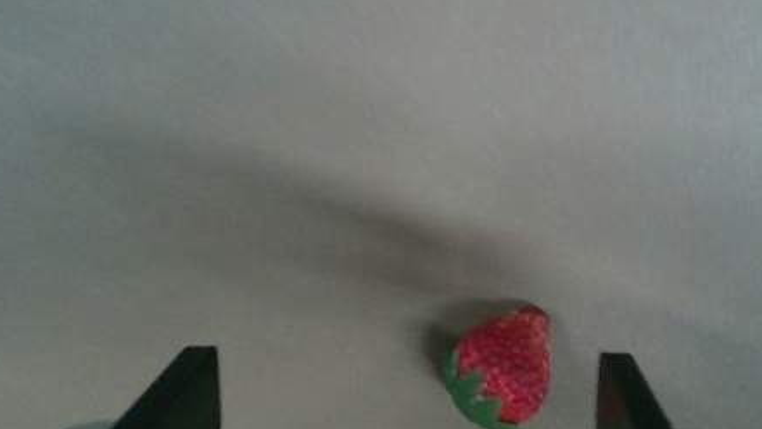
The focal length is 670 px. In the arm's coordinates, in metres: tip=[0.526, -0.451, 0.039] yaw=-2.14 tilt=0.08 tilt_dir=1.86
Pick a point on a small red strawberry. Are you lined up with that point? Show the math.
Small red strawberry: pixel (498, 369)
Going straight down, the gripper lands at: (425, 318)
Gap right in the image ~ 0.022 m
Gap up in the image ~ -0.005 m
Image right, in the arm's axes = (cos(yaw), sin(yaw)) = (cos(-2.14), sin(-2.14)) = (-0.539, -0.842)
Image up, in the arm's axes = (-sin(yaw), cos(yaw)) = (0.842, -0.539)
Move = gap right * image right + gap up * image up = 0.022 * (-0.539, -0.842) + (-0.005) * (0.842, -0.539) = (-0.016, -0.016) m
Target = tip + move = (0.526, -0.451) + (-0.016, -0.016) = (0.510, -0.467) m
Distance to move = sqrt((-0.016)**2 + (-0.016)**2) = 0.023 m
Lined up (within 0.02 m)? 0.023 >= 0.02, so no
